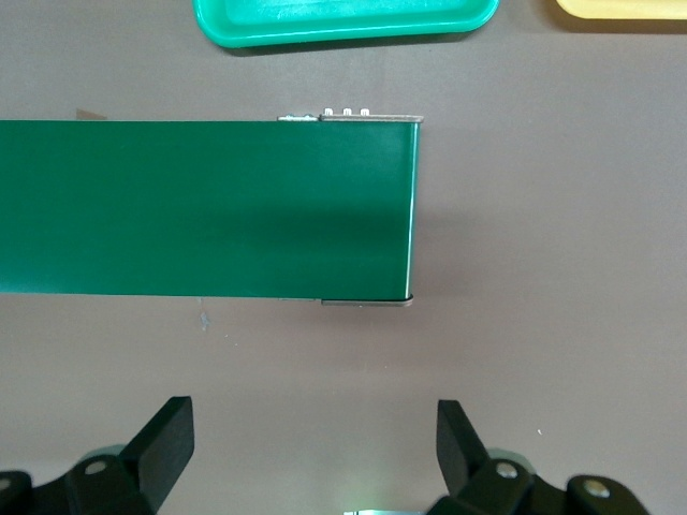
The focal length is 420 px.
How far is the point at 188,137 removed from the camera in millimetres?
327

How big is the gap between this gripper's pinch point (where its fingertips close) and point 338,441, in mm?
370

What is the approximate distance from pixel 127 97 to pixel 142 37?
5.5 cm

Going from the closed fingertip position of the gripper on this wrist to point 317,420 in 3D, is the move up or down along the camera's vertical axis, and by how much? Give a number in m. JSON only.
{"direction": "down", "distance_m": 0.130}

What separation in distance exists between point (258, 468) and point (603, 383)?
420 mm

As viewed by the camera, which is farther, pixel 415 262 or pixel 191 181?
pixel 415 262

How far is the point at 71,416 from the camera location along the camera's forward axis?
498mm

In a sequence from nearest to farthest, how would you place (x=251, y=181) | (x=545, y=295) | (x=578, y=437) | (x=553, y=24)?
(x=251, y=181)
(x=553, y=24)
(x=545, y=295)
(x=578, y=437)

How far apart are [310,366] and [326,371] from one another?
0.76 inches

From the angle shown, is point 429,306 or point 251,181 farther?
point 429,306

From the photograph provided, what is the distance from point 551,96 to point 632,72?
72mm

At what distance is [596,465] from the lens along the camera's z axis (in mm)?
498

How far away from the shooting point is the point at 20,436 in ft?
1.67

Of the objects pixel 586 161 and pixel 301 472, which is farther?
pixel 301 472

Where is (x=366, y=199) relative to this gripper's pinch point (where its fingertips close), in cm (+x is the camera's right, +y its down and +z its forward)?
(2.7, -10.9, 17.7)

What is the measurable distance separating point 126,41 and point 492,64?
331 mm

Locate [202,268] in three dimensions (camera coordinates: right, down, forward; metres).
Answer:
(-0.124, 0.008, 0.357)

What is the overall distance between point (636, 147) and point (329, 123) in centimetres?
29.3

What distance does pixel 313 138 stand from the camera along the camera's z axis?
326mm

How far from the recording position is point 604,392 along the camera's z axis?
467 millimetres

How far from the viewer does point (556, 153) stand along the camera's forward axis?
0.39 metres

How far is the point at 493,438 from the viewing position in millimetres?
490

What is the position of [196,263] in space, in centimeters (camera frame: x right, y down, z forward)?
(-12.8, 0.4, 35.6)

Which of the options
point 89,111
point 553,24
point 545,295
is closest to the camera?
point 553,24

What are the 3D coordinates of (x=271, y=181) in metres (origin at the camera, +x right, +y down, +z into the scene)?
(-0.061, -0.063, 0.336)

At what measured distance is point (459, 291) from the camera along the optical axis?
435 millimetres

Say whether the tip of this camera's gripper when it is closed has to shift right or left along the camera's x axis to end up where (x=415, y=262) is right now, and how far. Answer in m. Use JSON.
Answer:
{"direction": "right", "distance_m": 0.082}
